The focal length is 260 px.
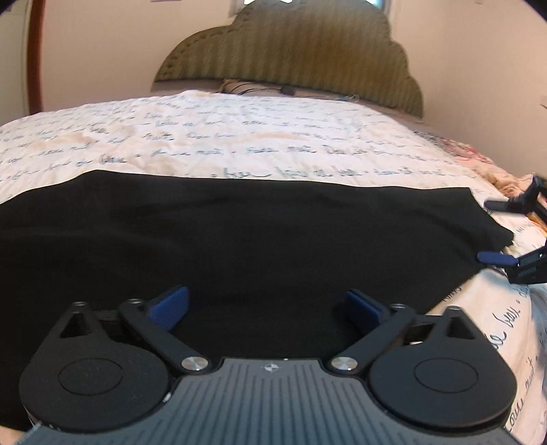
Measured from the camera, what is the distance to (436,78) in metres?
1.59

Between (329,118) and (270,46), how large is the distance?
1.00 metres

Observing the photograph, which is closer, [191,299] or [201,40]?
[191,299]

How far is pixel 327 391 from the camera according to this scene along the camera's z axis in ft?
0.16

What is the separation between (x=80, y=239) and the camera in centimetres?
15.0

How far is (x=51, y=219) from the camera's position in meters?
0.16

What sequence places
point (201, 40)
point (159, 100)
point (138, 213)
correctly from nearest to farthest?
point (138, 213) → point (159, 100) → point (201, 40)

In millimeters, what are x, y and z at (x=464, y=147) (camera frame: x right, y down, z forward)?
(1037, -442, 1004)

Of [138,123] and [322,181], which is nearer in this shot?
[322,181]

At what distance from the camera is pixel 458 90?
1.44m

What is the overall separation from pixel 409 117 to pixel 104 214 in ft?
7.14

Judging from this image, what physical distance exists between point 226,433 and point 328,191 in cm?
24.2

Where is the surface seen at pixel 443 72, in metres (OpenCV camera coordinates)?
(1.532, -1.387, 1.507)

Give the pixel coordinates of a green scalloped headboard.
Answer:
(291, 65)

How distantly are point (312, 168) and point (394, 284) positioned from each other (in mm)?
190

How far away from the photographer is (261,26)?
3.567ft

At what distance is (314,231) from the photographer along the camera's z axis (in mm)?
203

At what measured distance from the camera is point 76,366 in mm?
46
